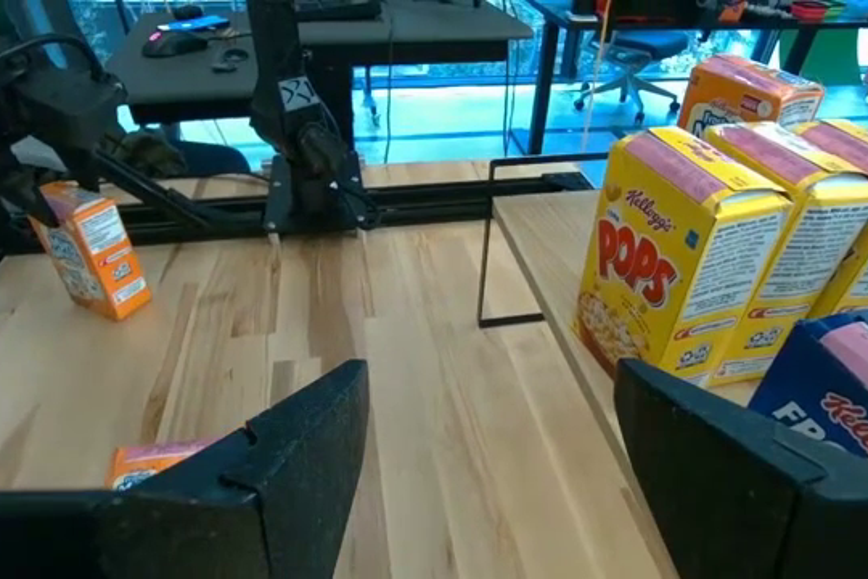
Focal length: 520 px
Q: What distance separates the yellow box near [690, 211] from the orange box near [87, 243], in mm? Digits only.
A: 499
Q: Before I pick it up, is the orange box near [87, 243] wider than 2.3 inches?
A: yes
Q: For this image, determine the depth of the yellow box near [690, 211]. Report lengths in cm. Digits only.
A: 21.0
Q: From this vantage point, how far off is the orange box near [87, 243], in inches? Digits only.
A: 18.5
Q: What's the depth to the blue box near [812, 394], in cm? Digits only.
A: 14.6
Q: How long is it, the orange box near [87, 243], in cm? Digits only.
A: 13.7
